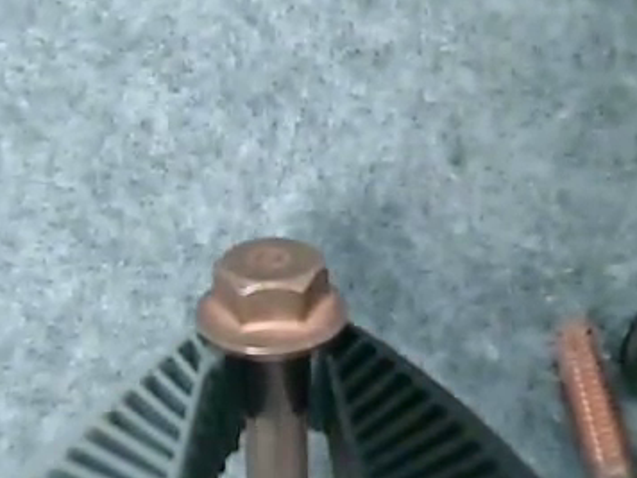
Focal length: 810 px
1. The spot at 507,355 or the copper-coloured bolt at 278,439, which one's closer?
the copper-coloured bolt at 278,439
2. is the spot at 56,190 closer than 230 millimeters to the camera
yes
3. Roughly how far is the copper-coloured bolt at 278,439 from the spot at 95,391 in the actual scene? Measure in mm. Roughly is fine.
44 millimeters
